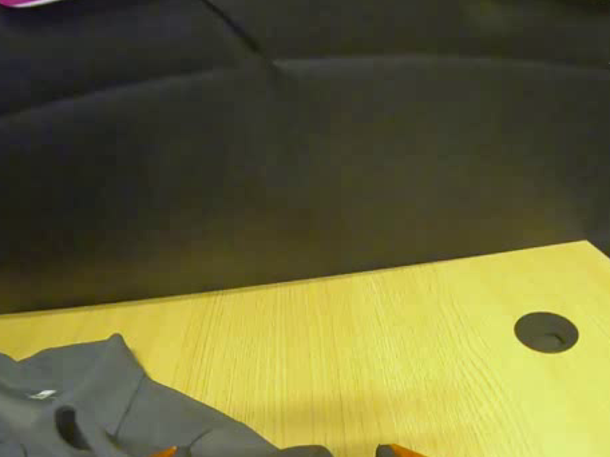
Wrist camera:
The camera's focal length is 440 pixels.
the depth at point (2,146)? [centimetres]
~27.1 centimetres
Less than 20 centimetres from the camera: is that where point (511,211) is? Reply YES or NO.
NO
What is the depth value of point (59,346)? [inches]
~12.8 inches
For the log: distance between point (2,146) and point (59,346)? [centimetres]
~20.5 centimetres
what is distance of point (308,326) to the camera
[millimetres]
~339 millimetres
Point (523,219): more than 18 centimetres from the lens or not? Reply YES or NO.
YES
